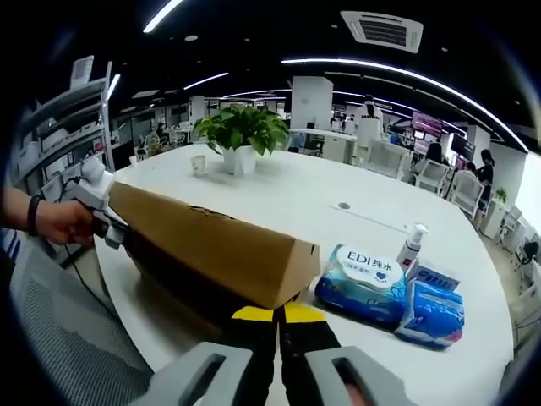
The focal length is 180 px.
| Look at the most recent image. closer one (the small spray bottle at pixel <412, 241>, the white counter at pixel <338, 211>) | The small spray bottle |
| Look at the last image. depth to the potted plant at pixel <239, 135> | 56.3 centimetres |
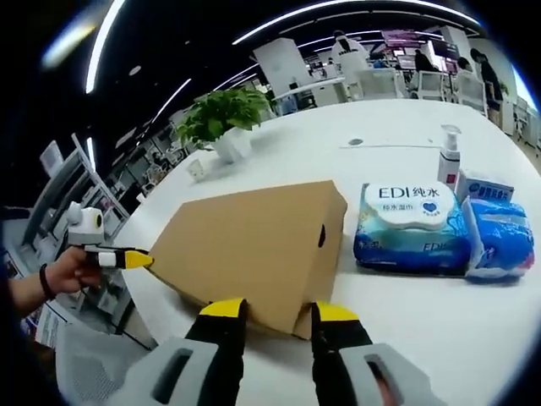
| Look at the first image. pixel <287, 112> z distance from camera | 524.6 centimetres |
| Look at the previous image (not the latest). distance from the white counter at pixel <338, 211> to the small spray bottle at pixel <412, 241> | 27.2 centimetres |
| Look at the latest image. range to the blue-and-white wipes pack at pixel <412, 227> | 13.5 centimetres |
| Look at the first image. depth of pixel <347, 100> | 495.9 centimetres |
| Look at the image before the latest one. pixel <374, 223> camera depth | 45.5 centimetres |
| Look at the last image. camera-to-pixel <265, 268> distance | 13.4 centimetres |
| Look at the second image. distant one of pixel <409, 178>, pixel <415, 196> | Pixel <409, 178> |
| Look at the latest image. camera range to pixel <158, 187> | 122.3 centimetres |
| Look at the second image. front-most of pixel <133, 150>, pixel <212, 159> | Pixel <212, 159> |
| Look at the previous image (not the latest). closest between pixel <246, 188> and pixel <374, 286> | Pixel <374, 286> |
